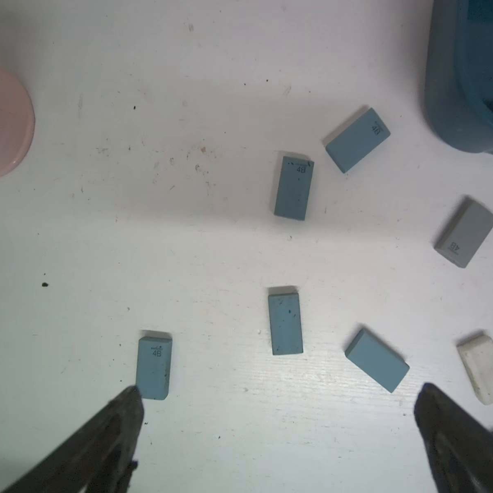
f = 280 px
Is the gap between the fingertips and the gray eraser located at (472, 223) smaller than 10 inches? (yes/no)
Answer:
yes
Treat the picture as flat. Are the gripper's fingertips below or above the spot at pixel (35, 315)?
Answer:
below
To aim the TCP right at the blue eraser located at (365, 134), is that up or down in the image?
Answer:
up
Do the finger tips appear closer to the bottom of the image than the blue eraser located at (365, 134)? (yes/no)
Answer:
yes
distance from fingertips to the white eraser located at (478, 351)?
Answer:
7.7 inches
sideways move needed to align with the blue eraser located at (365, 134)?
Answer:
2.6 inches to the right
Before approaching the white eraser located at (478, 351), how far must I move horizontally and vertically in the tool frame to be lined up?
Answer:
6.0 inches to the right, 3.1 inches down
